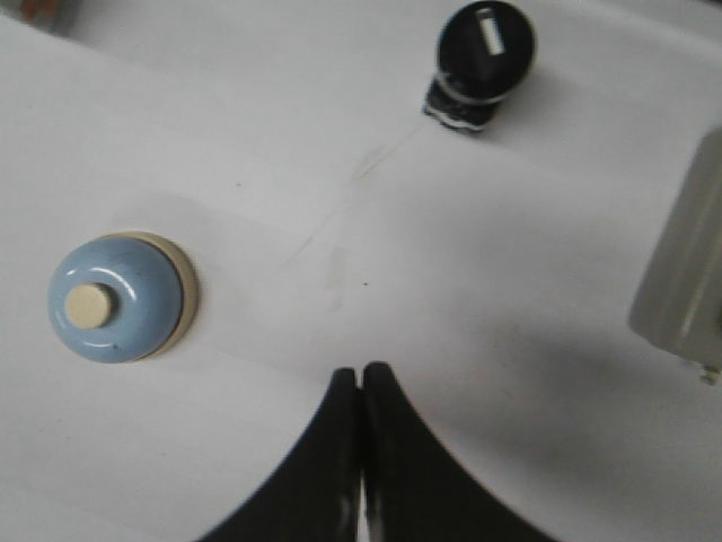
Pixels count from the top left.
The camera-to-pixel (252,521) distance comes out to sixty-four millimetres.
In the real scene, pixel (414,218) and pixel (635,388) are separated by one hundred thirty-four millimetres, point to point.
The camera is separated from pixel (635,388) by two hundred sixty-nine millimetres.
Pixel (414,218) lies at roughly two hundred seventy-one millimetres from the camera.
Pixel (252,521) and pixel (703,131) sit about two hundred seventy-seven millimetres from each other.
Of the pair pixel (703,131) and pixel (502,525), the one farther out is pixel (703,131).
